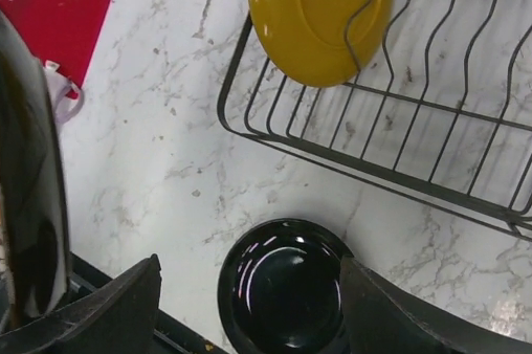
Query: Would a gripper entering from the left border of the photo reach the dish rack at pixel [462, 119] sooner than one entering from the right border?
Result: no
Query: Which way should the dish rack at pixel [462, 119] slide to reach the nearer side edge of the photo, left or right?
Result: right
